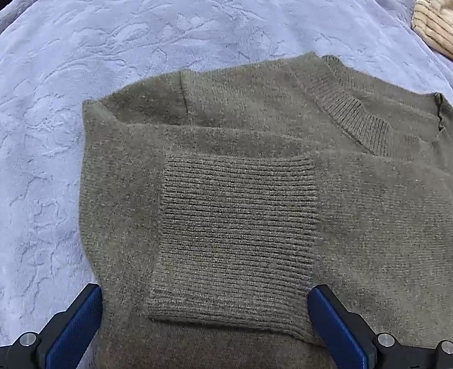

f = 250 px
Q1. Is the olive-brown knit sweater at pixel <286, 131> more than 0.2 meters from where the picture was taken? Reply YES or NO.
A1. NO

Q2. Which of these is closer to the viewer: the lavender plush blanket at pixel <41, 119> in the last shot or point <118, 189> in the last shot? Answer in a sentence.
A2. That's point <118, 189> in the last shot.

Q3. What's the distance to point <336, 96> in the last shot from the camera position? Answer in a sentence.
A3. The camera is 0.155 meters from point <336, 96> in the last shot.

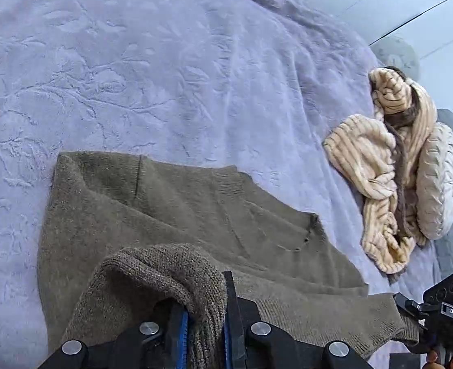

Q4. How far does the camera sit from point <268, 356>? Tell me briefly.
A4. About 0.059 meters.

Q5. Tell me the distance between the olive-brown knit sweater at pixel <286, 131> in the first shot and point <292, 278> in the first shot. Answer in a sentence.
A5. It's about 0.080 meters.

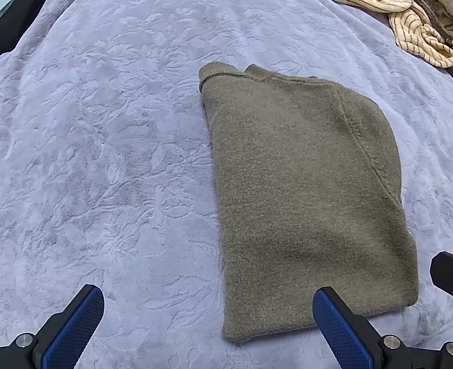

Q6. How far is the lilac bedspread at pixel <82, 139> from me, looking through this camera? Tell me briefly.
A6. Close to 0.281 meters.

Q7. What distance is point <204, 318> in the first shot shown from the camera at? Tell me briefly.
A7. Maybe 0.096 meters.

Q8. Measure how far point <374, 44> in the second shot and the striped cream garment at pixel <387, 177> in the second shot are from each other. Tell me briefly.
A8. roughly 1.756 meters

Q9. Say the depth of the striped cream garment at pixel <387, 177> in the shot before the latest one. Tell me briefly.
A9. About 0.525 meters.

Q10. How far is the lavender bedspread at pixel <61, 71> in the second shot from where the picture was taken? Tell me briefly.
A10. Roughly 0.168 meters.

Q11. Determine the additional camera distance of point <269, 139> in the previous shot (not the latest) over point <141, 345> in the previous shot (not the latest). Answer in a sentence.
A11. Point <269, 139> in the previous shot (not the latest) is 0.268 meters farther back.

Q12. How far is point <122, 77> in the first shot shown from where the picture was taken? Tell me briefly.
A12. Somewhere near 0.161 meters.

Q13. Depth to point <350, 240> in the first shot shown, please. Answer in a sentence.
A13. It's roughly 0.114 meters from the lens.

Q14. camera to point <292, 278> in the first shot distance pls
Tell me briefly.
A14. 0.106 meters, roughly.

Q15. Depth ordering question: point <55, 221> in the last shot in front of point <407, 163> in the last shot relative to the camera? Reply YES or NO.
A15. YES

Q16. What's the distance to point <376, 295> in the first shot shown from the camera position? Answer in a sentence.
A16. I'd say 0.102 meters.

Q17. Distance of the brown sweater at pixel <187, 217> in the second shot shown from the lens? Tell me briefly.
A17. 0.197 meters from the camera.

